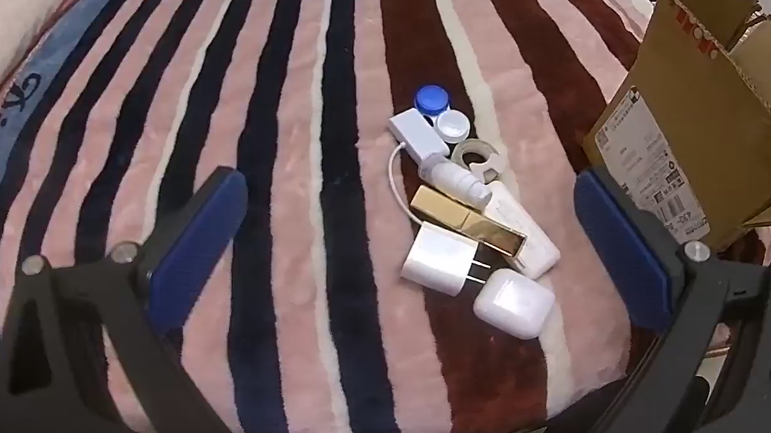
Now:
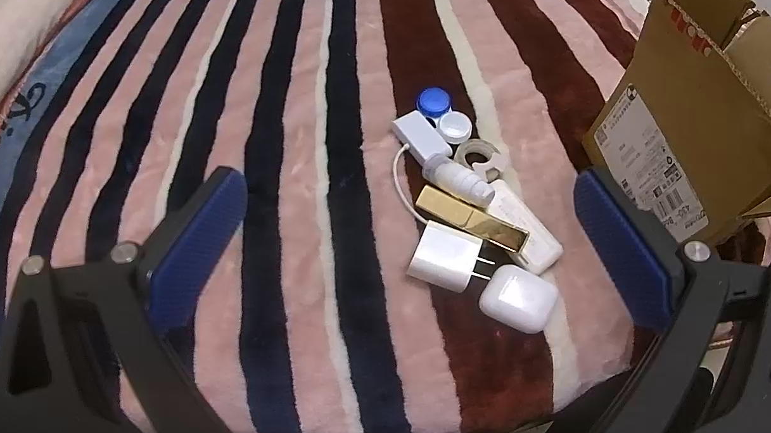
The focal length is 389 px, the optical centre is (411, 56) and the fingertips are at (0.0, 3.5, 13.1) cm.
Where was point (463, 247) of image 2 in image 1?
[458, 250]
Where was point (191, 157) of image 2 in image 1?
[183, 152]
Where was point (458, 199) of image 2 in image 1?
[454, 200]
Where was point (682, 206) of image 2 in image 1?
[683, 213]
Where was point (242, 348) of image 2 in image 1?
[230, 348]
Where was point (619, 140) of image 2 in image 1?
[620, 143]
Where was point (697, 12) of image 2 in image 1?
[702, 14]
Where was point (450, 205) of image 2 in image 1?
[446, 206]
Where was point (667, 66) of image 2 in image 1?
[671, 68]
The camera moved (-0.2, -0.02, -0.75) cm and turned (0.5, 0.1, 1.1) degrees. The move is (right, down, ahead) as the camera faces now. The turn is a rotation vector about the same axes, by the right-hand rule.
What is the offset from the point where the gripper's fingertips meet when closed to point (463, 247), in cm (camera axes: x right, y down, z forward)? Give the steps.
Match in image 1: (458, 250)
Lens distortion: too large to triangulate
Depth by eye ≈ 24.6 cm
Right of the camera ≈ 3.7 cm
Down from the camera ≈ 13.3 cm
Offset = (right, down, depth) − fingertips = (3.7, 13.3, 24.6) − (0.0, 3.5, 13.1) = (3.7, 9.8, 11.5) cm
Between the fingers? no
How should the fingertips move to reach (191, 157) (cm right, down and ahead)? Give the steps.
Match in image 1: (183, 152)
Lens distortion: too large to triangulate
Depth by eye ≈ 29.6 cm
Right of the camera ≈ -19.5 cm
Down from the camera ≈ 9.0 cm
Offset = (right, down, depth) − fingertips = (-19.5, 9.0, 29.6) − (0.0, 3.5, 13.1) = (-19.5, 5.5, 16.5) cm
Between the fingers? no
